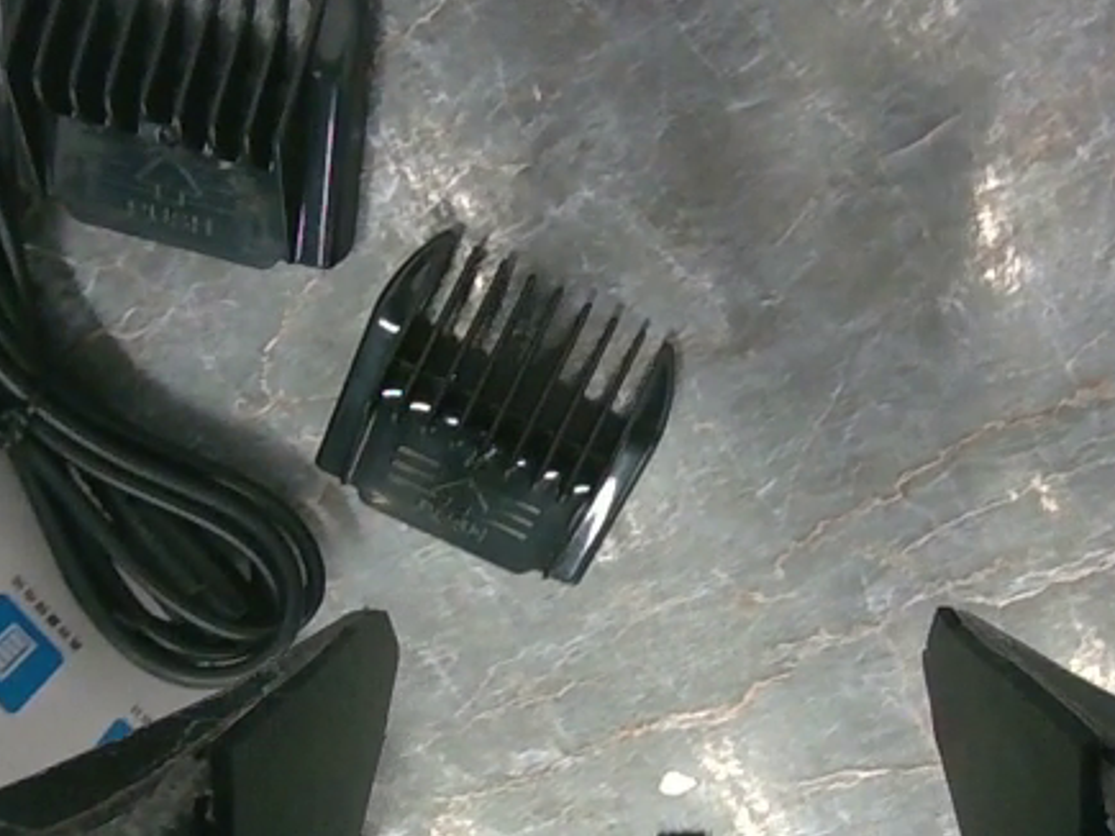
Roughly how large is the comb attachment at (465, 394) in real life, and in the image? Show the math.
Real span ≈ 4.8 cm
Opposite edges: (361, 342), (634, 478)
Span in the image = √((634 − 361)² + (478 − 342)²) = 305 px
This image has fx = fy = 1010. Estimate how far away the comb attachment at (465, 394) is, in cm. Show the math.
Distance = focal length × real span / span in the image = 1010 × 4.8 / 305 = 15.9 cm
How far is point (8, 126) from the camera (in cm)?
14.9
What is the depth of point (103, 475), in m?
0.163
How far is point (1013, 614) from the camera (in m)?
0.183
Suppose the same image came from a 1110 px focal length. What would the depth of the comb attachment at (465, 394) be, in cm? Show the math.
Distance = focal length × real span / span in the image = 1110 × 4.8 / 305 = 17.5 cm
